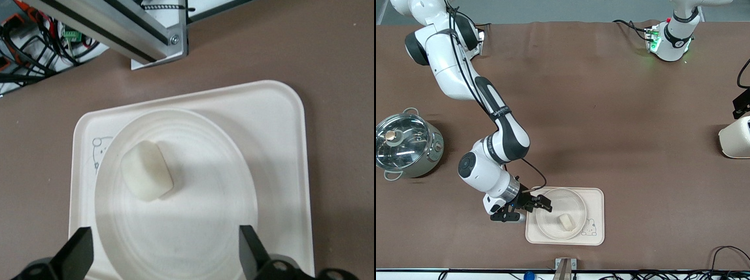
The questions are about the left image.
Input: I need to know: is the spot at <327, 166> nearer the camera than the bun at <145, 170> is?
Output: yes
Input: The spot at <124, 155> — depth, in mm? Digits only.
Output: 274
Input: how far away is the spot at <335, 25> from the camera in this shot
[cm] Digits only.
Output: 22.0
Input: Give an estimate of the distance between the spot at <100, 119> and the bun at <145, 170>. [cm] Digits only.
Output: 13.9
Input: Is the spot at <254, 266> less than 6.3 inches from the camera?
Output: yes
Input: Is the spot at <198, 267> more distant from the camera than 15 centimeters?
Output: yes
